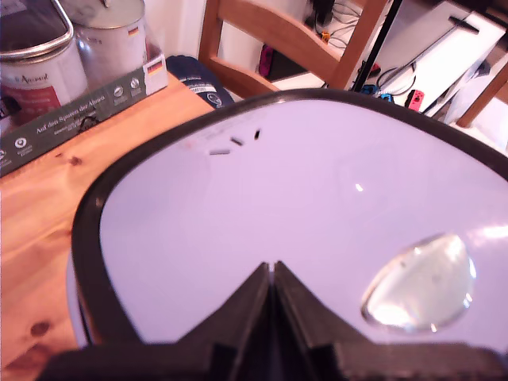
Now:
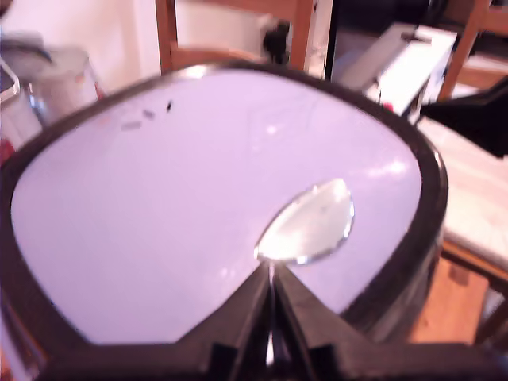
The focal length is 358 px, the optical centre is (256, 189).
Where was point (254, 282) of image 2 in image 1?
on the gripper
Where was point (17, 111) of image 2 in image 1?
[65, 57]
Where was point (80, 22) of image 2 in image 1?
out of view
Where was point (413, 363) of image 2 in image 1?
on the gripper
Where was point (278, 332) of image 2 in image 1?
on the gripper
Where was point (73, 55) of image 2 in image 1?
[130, 8]
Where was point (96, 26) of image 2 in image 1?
out of view
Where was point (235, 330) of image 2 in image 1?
on the gripper
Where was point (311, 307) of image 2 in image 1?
on the gripper
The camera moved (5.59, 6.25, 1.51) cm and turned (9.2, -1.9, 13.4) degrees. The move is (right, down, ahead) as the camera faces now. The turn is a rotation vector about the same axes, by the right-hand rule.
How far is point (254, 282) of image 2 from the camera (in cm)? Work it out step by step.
Match in image 1: it moves with the camera, so can't triangulate
Depth by eye ~ 11.2 cm
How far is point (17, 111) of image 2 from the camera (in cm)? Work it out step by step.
Match in image 1: (65, 57)
Lens distortion: small
Without the rotation = (65, 57) rotated by (-9.2, 1.9, -13.4) degrees = (69, 164)
Shift in y = 164 - 111 = 53 px
Pixels from centre = 164 - 189 = -25 px
Depth = (focal length * move down - pixels from centre * move ahead) / shift = (358 * 6.25 - (-25) * 1.51) / 53 = (2237.5 - (-37.75)) / 53 = 2275.25 / 53 = 42.9 cm
